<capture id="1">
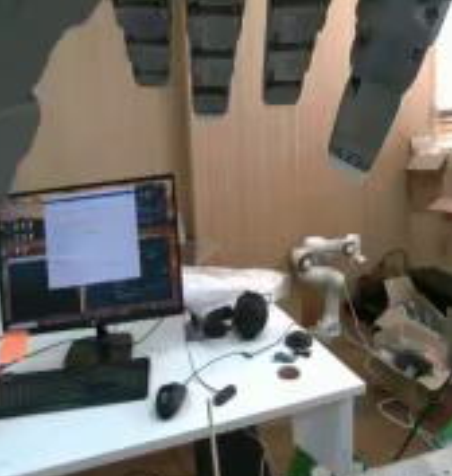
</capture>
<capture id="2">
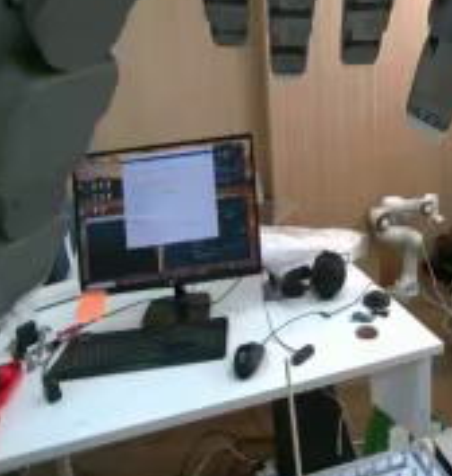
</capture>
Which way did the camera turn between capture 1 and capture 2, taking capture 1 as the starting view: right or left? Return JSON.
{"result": "left"}
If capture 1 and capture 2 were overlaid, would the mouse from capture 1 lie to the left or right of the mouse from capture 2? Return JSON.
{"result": "left"}
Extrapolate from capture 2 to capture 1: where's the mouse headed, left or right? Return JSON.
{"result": "left"}
